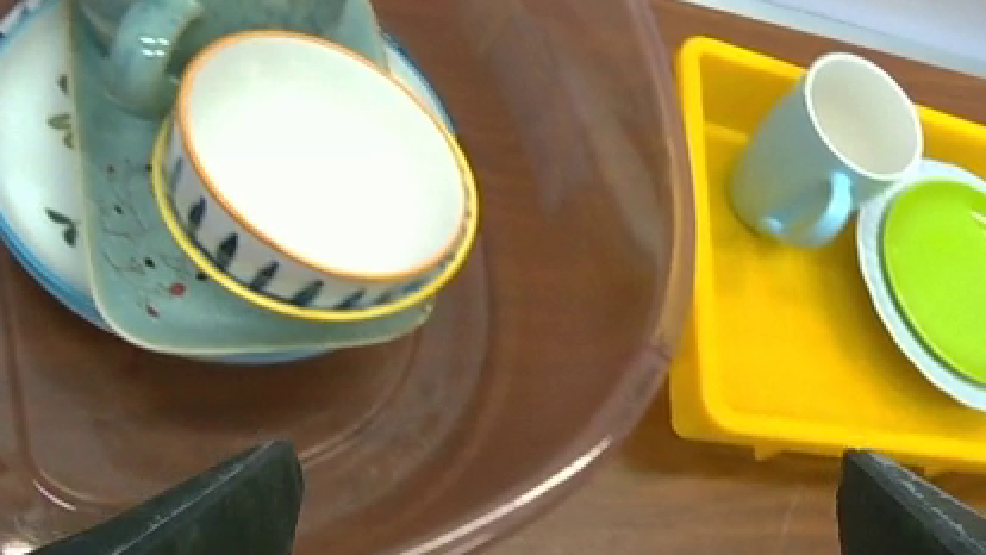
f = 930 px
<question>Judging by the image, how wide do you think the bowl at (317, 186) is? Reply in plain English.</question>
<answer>In reality, the bowl at (317, 186) is 0.114 meters wide.</answer>
